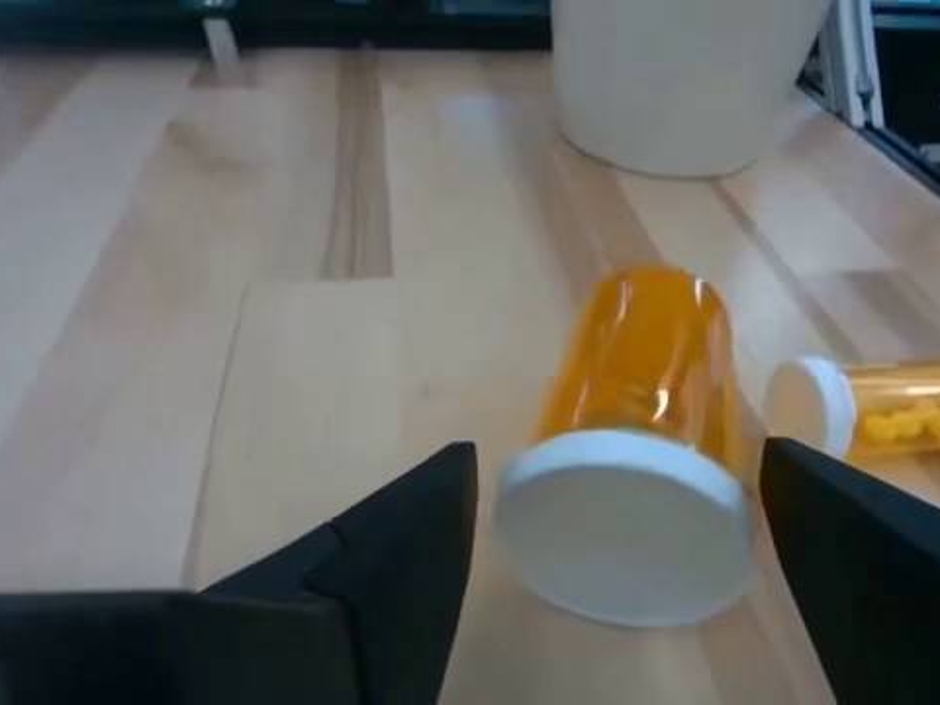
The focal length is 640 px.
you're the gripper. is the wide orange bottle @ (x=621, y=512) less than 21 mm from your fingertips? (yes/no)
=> Yes
